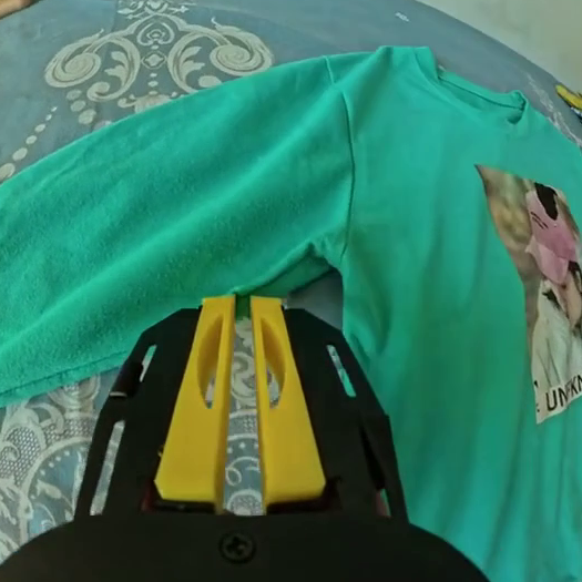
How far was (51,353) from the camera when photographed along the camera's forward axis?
158 millimetres

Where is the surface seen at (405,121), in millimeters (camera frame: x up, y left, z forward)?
(182, -128, 303)

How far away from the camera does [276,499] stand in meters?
0.06

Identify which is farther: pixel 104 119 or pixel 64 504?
pixel 104 119

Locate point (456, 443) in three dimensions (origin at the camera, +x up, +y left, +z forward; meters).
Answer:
(-0.117, -0.137, 0.215)

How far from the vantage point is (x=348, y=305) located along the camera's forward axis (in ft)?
0.69

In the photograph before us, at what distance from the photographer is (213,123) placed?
0.23m

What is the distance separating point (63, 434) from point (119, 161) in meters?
0.20

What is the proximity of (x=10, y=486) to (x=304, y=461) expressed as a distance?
22.3 centimetres

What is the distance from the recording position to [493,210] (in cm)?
30.2

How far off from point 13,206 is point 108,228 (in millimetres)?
83

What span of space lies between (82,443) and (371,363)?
0.20 meters

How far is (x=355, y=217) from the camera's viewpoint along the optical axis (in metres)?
0.24

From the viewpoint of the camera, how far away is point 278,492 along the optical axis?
0.194 feet

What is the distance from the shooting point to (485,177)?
31.2cm

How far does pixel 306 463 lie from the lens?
65mm

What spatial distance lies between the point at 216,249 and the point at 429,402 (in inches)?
7.55

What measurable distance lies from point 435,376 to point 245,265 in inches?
6.53

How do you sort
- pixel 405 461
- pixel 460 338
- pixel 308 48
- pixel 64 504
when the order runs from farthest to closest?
pixel 308 48, pixel 460 338, pixel 405 461, pixel 64 504

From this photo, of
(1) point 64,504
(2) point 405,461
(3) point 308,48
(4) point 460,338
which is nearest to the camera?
(1) point 64,504

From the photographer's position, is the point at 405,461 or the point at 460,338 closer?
the point at 405,461

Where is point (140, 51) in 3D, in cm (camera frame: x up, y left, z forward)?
(27.3, 15.4, 26.2)

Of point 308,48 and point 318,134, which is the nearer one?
point 318,134
